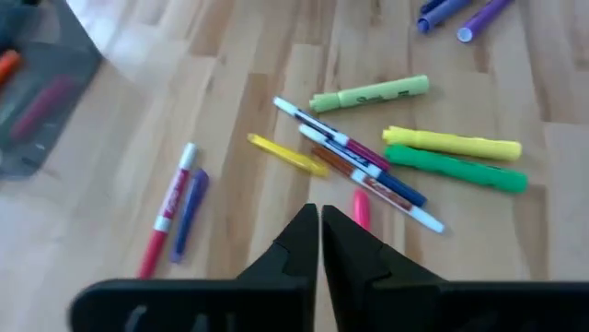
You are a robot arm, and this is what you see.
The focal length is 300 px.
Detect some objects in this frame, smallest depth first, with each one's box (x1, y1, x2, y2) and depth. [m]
1. green highlighter: [385, 145, 527, 193]; 0.257 m
2. pink highlighter: [353, 189, 371, 231]; 0.268 m
3. red marker: [138, 143, 197, 279]; 0.271 m
4. yellow highlighter: [383, 126, 522, 161]; 0.275 m
5. purple marker: [273, 97, 390, 171]; 0.280 m
6. blue pen: [170, 169, 209, 263]; 0.281 m
7. yellow highlighter: [248, 134, 329, 177]; 0.285 m
8. light green highlighter: [309, 75, 430, 113]; 0.303 m
9. purple marker: [457, 0, 513, 43]; 0.337 m

